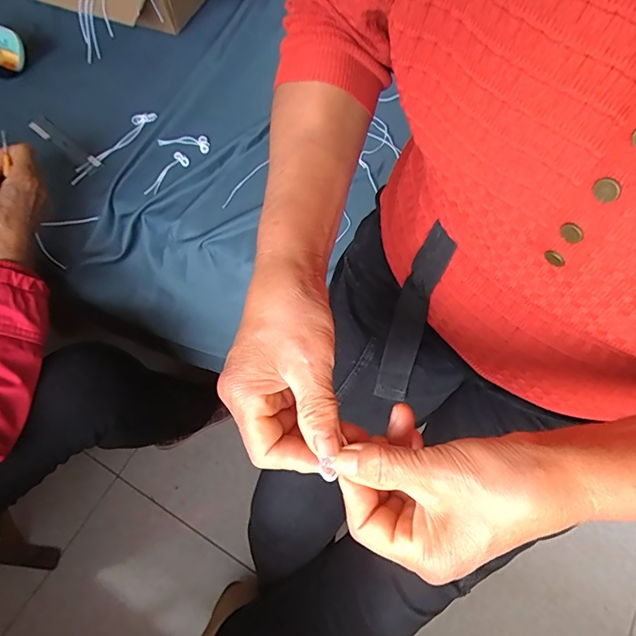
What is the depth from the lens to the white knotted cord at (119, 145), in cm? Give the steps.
Opposite edges: (71, 184), (151, 112)
Physical size parallel to the image plane ≈ 15.9 cm
Apparent size = √((151 - 71)² + (184 - 112)²) = 108 px
Focal length ≈ 440 px
Depth = focal length × physical size / apparent size = 440 × 15.9 / 108 = 64.8 cm
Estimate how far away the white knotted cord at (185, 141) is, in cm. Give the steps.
Opposite edges: (157, 139), (209, 149)
Physical size parallel to the image plane ≈ 8.1 cm
Apparent size = √((209 - 157)² + (149 - 139)²) = 53 px
Depth = focal length × physical size / apparent size = 440 × 8.1 / 53 = 67.2 cm
